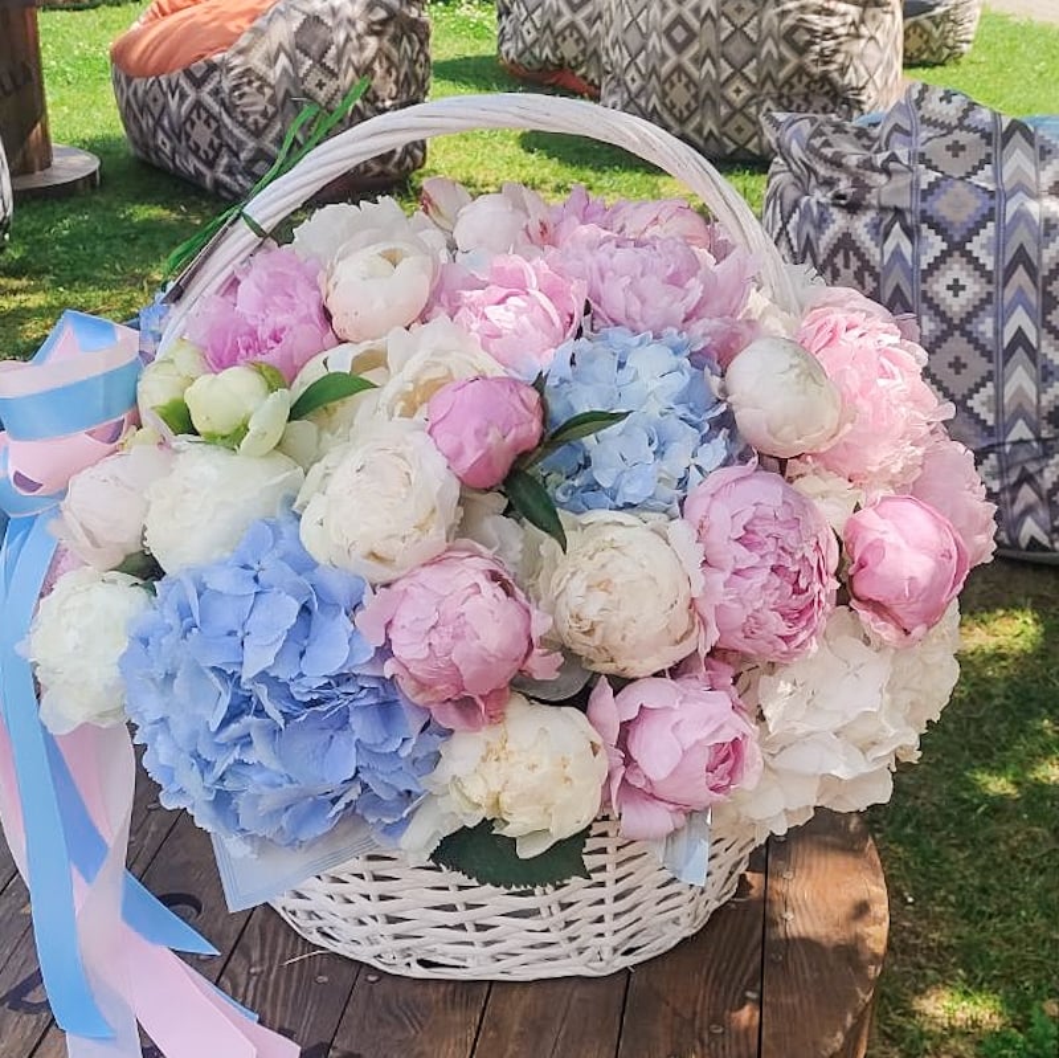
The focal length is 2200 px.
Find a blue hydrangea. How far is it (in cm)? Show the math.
Location: (272, 698)
Edges: (174, 576), (380, 830)
Size in the image = √((380 - 174)² + (830 - 576)²) = 327 px
Actual size ≈ 17.1 cm
Distance = focal length · actual size / size in the image = 2200 · 17.1 / 327 = 115.0 cm
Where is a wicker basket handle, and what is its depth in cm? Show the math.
Location: (479, 119)
Edges: (252, 199), (712, 167)
Size in the image = √((712 - 252)² + (199 - 167)²) = 461 px
Actual size ≈ 27.9 cm
Distance = focal length · actual size / size in the image = 2200 · 27.9 / 461 = 133.1 cm
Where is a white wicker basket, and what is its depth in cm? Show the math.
Location: (618, 869)
Edges: (479, 101), (519, 975)
Size in the image = √((519 - 479)² + (975 - 101)²) = 875 px
Actual size ≈ 52.4 cm
Distance = focal length · actual size / size in the image = 2200 · 52.4 / 875 = 131.7 cm
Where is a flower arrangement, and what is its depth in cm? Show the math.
Location: (515, 536)
Edges: (65, 563), (992, 510)
Size in the image = √((992 - 65)² + (563 - 510)²) = 929 px
Actual size ≈ 50.8 cm
Distance = focal length · actual size / size in the image = 2200 · 50.8 / 929 = 120.3 cm
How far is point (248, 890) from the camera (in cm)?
120.3
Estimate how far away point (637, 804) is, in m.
1.19
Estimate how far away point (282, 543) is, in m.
1.17
